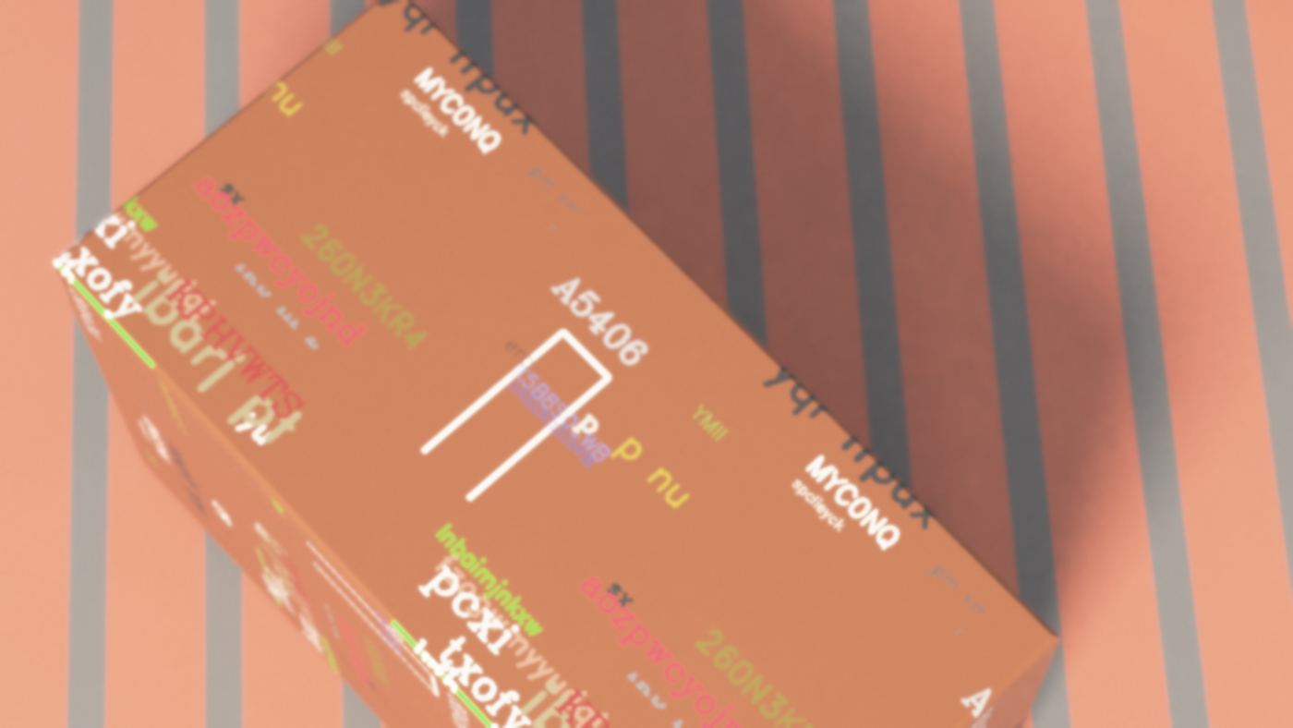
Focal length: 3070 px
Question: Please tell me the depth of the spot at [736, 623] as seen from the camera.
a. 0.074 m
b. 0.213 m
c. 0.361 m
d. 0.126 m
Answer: c. 0.361 m

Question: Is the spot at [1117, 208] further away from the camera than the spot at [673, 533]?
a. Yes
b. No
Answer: a. Yes

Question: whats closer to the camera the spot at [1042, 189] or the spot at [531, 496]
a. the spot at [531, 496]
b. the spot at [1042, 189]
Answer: a. the spot at [531, 496]

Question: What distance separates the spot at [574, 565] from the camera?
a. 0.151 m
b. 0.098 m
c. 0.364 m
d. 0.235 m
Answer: c. 0.364 m

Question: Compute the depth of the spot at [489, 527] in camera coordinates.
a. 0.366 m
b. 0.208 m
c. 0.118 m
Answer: a. 0.366 m

